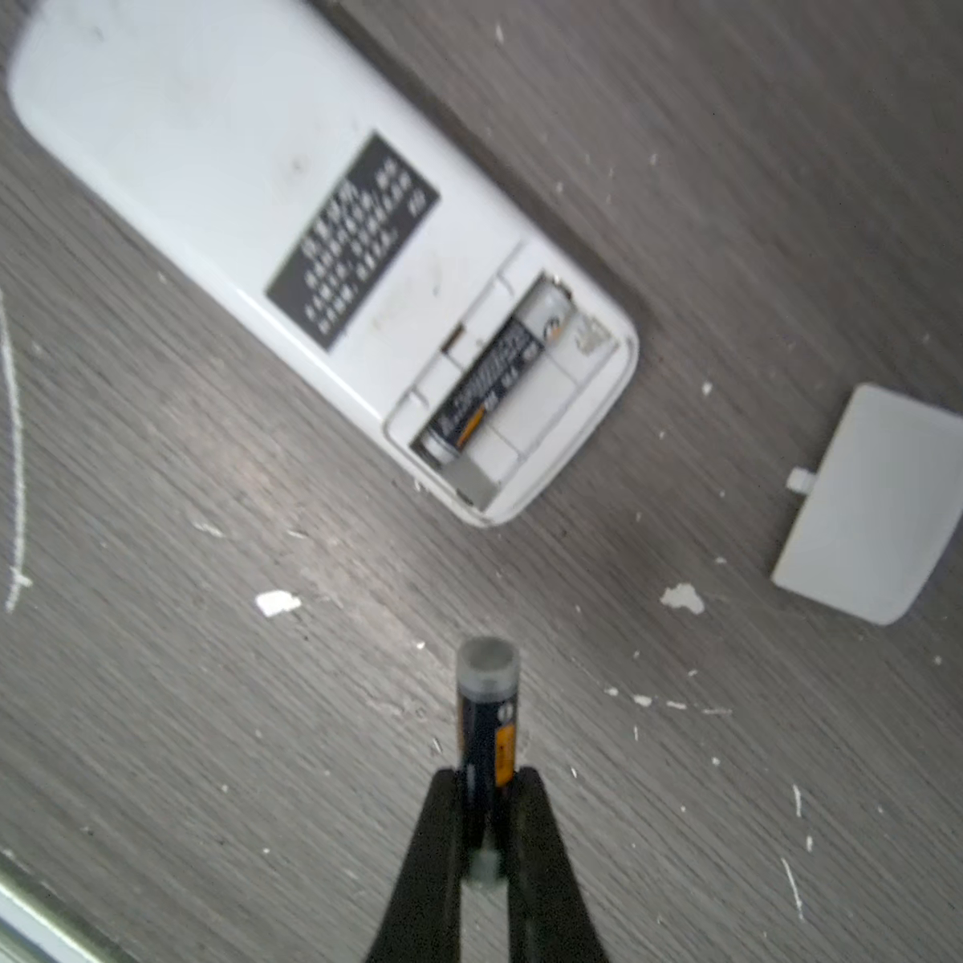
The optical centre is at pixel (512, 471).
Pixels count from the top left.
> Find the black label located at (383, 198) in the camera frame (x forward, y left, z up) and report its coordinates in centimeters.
(10.5, 2.0, 5.3)
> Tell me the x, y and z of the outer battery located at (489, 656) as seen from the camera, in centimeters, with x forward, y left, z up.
(7.7, 0.0, -2.3)
